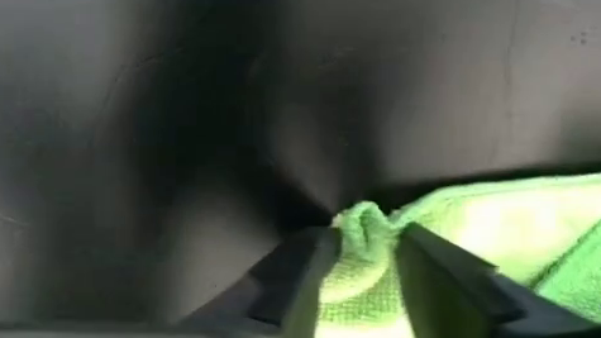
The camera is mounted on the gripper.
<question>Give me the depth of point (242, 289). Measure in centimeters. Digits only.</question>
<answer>6.8</answer>
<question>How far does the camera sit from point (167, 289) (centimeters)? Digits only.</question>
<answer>11.0</answer>
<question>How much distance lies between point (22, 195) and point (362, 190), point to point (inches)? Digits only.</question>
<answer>3.1</answer>
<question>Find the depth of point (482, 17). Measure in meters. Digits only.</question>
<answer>0.094</answer>
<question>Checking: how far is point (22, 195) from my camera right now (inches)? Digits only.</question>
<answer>3.6</answer>
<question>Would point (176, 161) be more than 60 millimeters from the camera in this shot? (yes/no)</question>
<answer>yes</answer>
